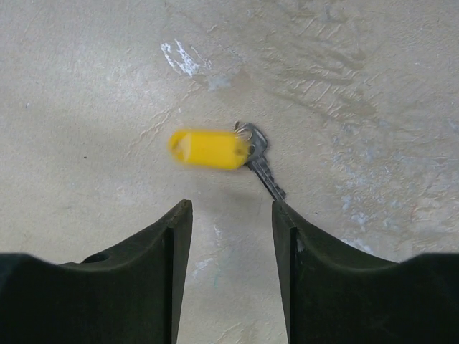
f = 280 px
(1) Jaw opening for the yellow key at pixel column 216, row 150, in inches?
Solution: 0.8in.
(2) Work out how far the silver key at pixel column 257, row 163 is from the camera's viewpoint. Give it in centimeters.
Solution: 17.2cm.
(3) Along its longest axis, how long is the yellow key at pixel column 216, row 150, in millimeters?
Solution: 50mm.
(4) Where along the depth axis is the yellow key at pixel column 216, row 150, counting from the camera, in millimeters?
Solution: 164mm.
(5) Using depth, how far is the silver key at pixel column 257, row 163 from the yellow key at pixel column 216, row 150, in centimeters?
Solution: 2.7cm.
